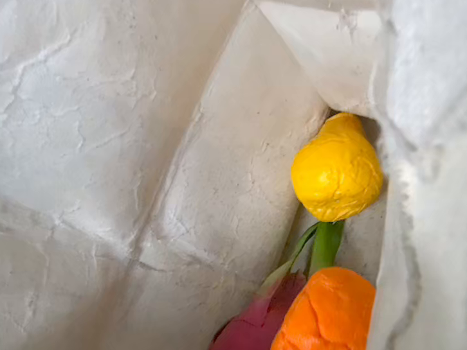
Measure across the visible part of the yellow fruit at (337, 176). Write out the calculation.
True size: about 5.8 cm
Edge pixels: (317, 135), (356, 214)
Apparent size = sqrt((356 - 317)^2 + (214 - 135)^2) = 88 px
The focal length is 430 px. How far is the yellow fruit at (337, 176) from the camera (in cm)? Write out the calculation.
Distance from the camera = focal length * true size / apparent size = 430 * 5.8 / 88 = 28.3 cm
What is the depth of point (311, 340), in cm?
24.4
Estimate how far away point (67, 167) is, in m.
0.23
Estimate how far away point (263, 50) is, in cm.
28.2
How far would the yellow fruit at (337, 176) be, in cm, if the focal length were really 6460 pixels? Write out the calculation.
Distance from the camera = focal length * true size / apparent size = 6460 * 5.8 / 88 = 425.8 cm
